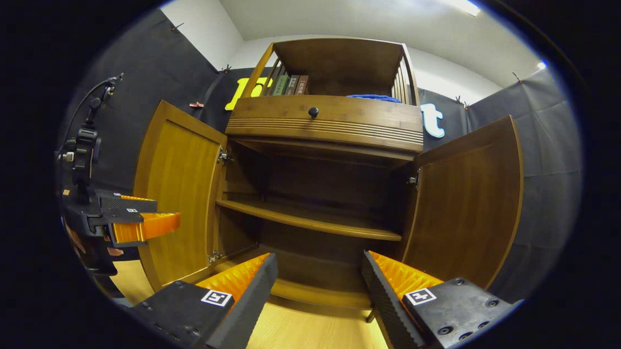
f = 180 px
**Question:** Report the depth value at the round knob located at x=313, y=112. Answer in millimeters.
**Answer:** 420

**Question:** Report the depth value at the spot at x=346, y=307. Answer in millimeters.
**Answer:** 384

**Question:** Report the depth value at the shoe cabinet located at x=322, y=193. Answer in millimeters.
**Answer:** 769

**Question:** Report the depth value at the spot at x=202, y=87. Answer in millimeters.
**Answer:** 950

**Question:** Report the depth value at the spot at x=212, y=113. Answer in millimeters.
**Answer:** 995

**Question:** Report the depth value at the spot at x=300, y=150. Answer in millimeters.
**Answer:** 525

